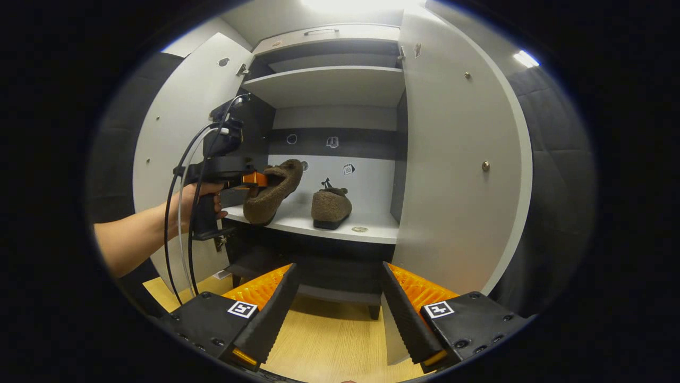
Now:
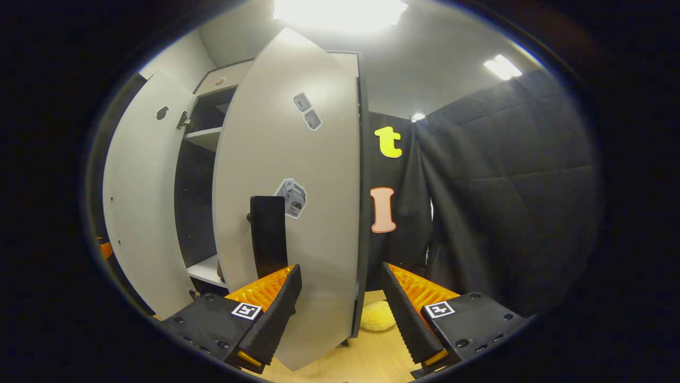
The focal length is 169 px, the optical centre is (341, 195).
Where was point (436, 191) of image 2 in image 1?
hidden
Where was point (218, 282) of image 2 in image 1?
hidden
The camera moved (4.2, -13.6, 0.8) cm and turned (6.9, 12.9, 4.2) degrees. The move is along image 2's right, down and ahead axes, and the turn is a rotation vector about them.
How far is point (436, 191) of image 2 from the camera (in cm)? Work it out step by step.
Same point in image 1: hidden, so can't triangulate
Estimated depth ≈ 93.8 cm
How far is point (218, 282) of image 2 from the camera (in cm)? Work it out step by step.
Same point in image 1: hidden, so can't triangulate
Estimated depth ≈ 29.7 cm
